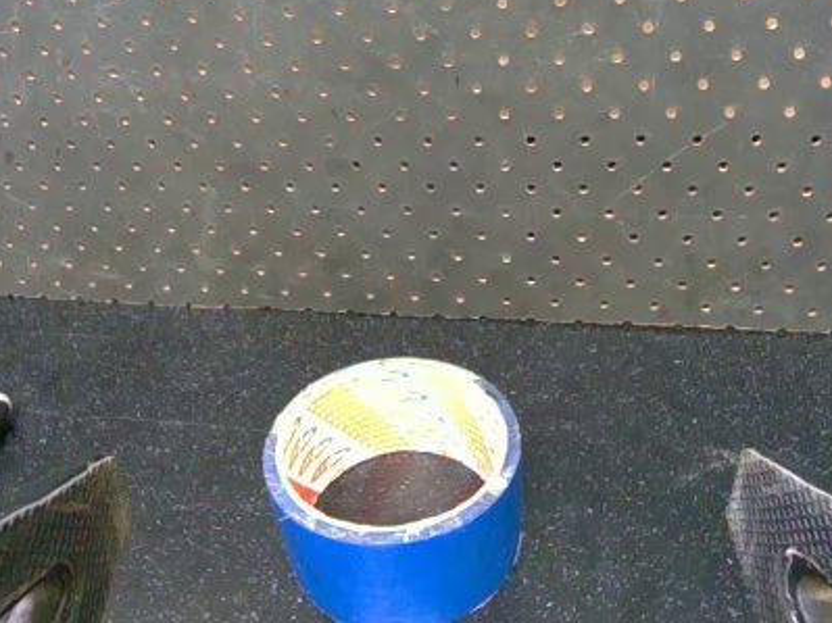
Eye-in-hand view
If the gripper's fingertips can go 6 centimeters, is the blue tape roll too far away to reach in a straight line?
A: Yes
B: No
A
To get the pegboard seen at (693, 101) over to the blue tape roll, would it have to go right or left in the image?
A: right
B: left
B
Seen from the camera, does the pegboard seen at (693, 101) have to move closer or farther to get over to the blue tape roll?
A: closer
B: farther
A
